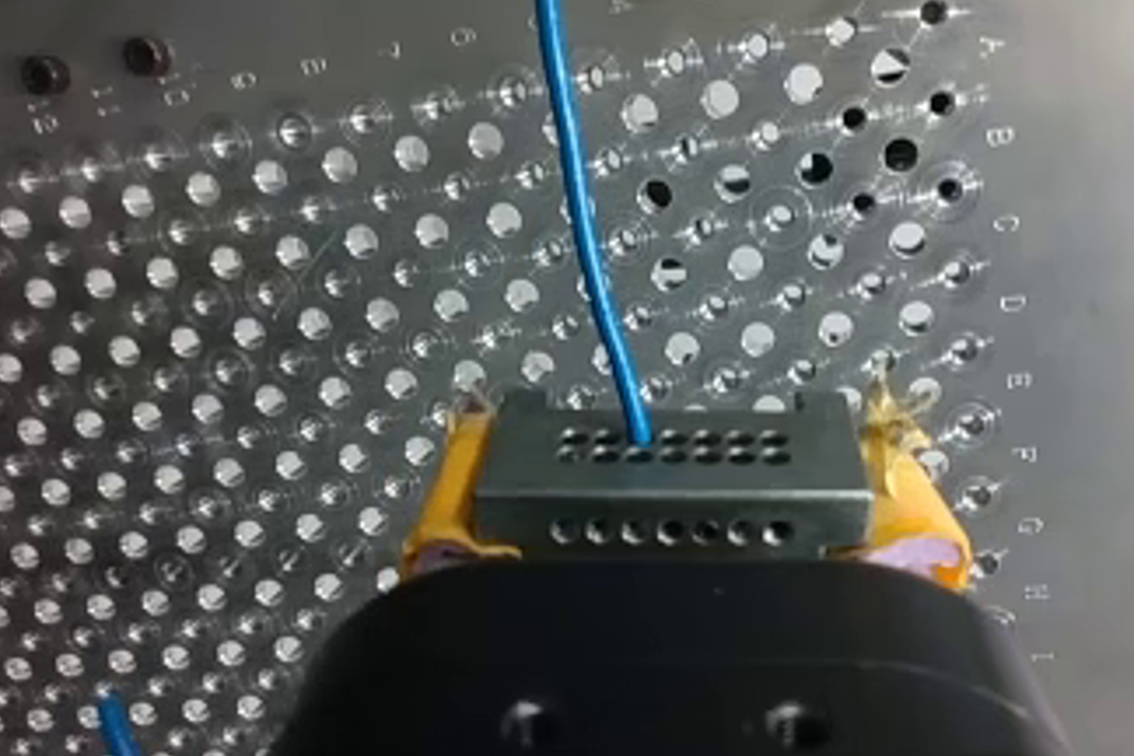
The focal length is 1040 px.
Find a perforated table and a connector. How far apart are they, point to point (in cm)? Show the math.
Perforated table: pixel (194, 309), depth ≈ 29.5 cm
Connector: pixel (673, 516), depth ≈ 11.6 cm
Difference in the image plane ≈ 13.9 cm
Depth difference = 29.5 − 11.6 = 17.9 cm
Distance = √(difference in the image plane² + depth difference²) = √(13.9² + 17.9²) = 22.7 cm
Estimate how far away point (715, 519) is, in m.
0.116
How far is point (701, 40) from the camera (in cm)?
25.0
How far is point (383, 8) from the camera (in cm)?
25.9
